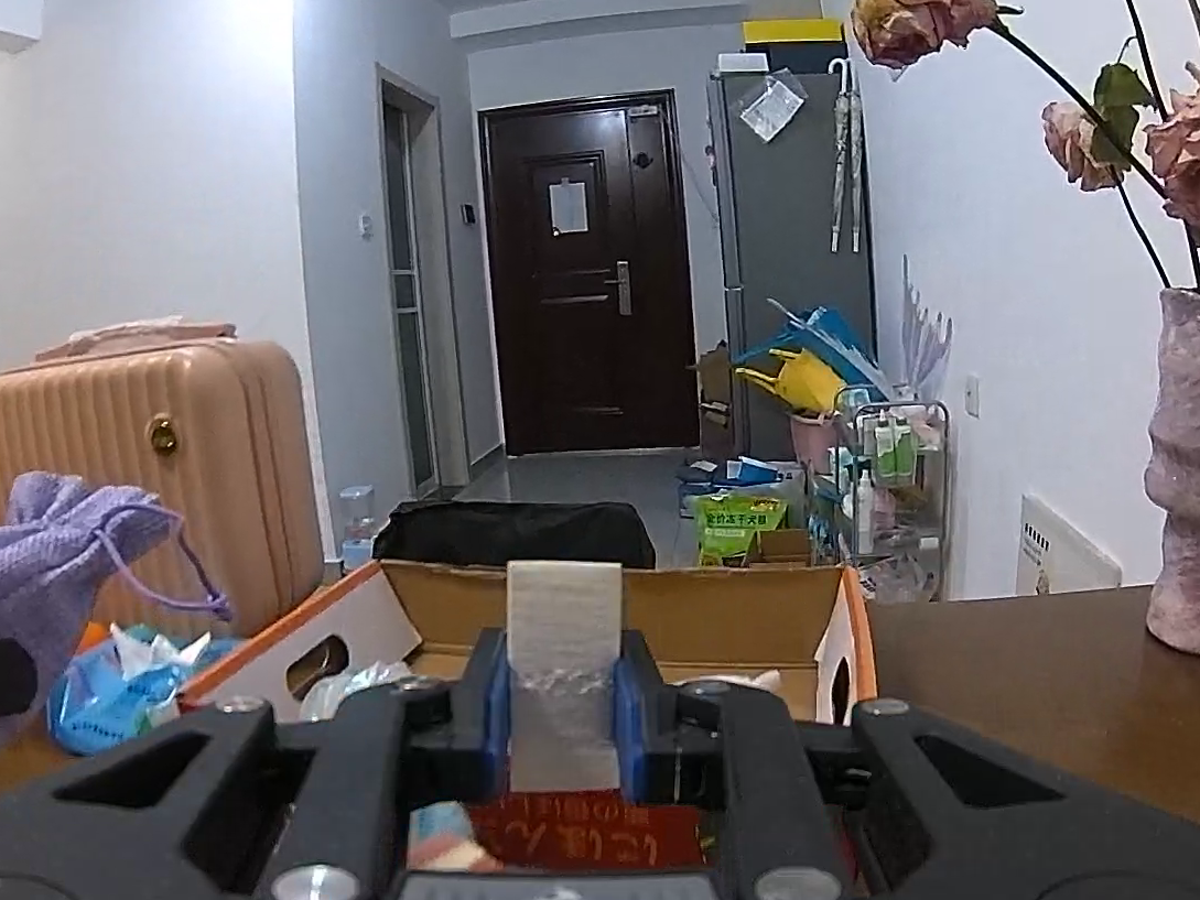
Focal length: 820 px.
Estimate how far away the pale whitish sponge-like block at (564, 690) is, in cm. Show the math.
Physical span ≈ 3.7 cm
Edge pixels: (564, 562), (564, 792)
Span in the image = 792 − 562 = 230 px
Depth = focal length × physical span / span in the image = 820 × 3.7 / 230 = 13.2 cm
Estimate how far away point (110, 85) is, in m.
2.752
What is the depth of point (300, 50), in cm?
267.1
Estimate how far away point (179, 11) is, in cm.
264.3
